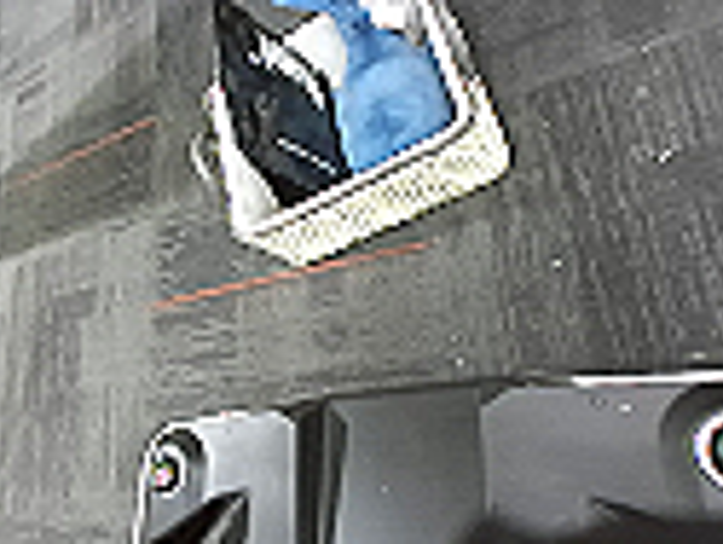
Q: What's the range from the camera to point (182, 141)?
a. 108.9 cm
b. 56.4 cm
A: a.
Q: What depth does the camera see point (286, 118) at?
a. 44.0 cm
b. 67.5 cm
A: b.
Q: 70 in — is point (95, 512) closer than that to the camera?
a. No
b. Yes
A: b.
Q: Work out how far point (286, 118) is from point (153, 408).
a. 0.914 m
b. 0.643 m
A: b.
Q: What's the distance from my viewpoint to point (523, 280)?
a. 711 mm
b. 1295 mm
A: a.
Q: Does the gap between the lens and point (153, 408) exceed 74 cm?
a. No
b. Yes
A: b.
